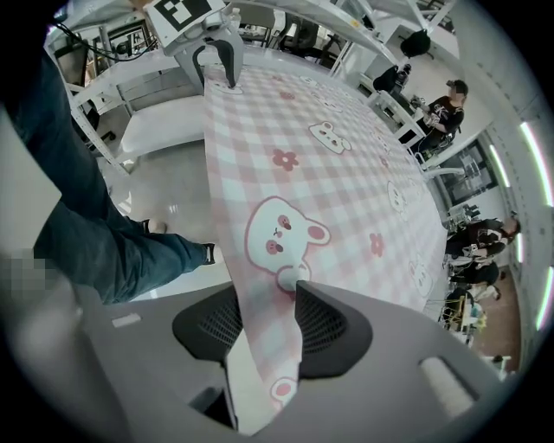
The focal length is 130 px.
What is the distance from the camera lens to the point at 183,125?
0.719 m

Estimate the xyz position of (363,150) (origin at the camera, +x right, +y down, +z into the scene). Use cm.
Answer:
(17.8, -13.3, 21.8)

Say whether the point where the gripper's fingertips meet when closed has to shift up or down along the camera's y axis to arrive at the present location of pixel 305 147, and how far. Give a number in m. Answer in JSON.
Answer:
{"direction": "up", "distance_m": 0.154}

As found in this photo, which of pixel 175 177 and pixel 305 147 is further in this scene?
pixel 175 177

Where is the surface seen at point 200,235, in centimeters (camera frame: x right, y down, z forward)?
(-45.6, 11.3, 76.0)

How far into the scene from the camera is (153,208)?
72.4 centimetres

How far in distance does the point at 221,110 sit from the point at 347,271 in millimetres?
277

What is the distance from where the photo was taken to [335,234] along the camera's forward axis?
13.7cm

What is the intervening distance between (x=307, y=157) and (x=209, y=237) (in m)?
0.768

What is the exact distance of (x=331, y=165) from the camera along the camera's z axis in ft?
0.576

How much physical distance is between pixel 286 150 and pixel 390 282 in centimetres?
22.0

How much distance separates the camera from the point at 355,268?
0.129 metres

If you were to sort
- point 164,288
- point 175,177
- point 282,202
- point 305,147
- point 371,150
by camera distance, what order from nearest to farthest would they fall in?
point 282,202 < point 305,147 < point 371,150 < point 164,288 < point 175,177

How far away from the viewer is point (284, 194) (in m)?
0.138

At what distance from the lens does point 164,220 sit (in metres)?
0.728

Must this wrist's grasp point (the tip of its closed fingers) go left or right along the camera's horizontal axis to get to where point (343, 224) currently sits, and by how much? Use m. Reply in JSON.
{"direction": "right", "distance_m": 0.088}

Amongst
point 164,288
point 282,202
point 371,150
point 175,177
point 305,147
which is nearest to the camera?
point 282,202

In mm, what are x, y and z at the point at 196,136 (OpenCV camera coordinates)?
(-527, -560, 751)

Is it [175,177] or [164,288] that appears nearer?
[164,288]

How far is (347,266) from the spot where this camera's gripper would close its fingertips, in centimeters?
8.9

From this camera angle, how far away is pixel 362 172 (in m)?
0.191

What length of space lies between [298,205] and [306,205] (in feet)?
0.034

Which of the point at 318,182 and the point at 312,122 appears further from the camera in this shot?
the point at 312,122

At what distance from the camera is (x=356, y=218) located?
154 millimetres

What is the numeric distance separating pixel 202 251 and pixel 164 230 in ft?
1.135

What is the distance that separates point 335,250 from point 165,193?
1.056 m

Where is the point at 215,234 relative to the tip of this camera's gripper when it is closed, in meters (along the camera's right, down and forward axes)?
(-0.354, 0.053, 0.668)
